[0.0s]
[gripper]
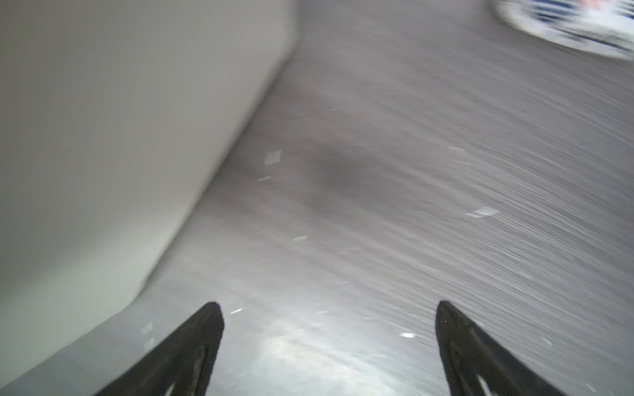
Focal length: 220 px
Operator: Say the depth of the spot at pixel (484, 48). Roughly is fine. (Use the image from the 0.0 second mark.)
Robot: 20 centimeters
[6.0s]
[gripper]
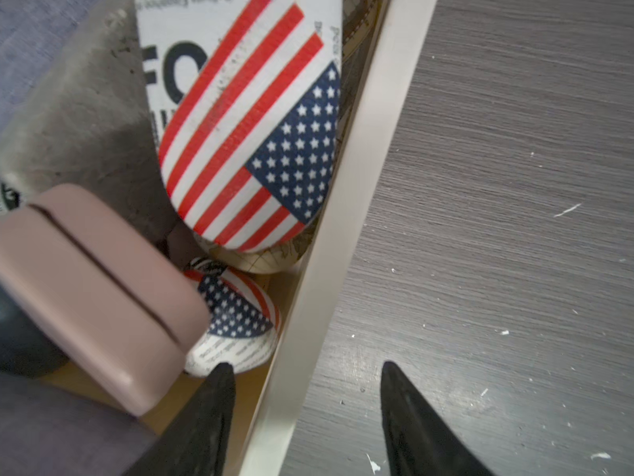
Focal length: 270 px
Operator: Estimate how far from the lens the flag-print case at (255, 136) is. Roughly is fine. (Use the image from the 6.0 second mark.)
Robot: 8 centimeters
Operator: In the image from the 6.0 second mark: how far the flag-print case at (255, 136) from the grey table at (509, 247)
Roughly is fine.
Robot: 26 centimeters
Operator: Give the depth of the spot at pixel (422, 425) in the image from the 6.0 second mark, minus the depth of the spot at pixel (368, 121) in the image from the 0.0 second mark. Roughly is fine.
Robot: -12 centimeters
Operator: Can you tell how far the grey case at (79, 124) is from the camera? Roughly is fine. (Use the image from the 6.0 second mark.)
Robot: 9 centimeters
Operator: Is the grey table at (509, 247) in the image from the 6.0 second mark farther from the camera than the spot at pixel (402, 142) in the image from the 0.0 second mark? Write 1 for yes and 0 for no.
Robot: 1
